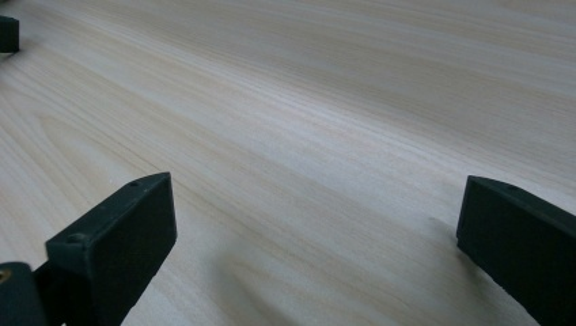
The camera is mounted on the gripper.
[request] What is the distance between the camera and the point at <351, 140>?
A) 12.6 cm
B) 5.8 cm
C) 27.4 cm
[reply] A) 12.6 cm
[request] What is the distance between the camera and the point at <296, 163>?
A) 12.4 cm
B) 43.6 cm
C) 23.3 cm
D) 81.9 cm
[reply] A) 12.4 cm
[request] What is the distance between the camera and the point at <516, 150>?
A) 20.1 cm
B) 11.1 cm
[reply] B) 11.1 cm
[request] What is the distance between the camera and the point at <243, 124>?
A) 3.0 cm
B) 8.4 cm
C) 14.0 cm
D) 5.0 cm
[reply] C) 14.0 cm
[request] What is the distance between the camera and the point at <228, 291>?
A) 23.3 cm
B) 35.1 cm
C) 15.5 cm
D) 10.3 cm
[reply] D) 10.3 cm
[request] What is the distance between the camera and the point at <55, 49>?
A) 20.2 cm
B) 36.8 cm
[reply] A) 20.2 cm
